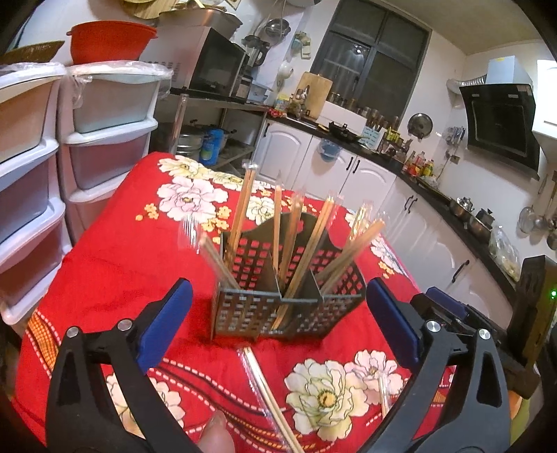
Looking at this photo, what's the depth of the point at (266, 286)?
About 25.0 cm
How far is the point at (378, 125) located from the point at (262, 180)?
About 138.5 cm
The point at (277, 388) and the point at (177, 376): distance?
About 11.7 cm
Where along the depth axis is the point at (378, 125), counting from the camera?
About 195.8 cm
Depth ordering question: the point at (177, 376) in front of the point at (337, 264) relative to the camera? Return a boolean.
True
Under 3 cm from the camera, the point at (432, 339)? Return a boolean.
False
Depth to the point at (262, 180), please.
About 191.8 cm
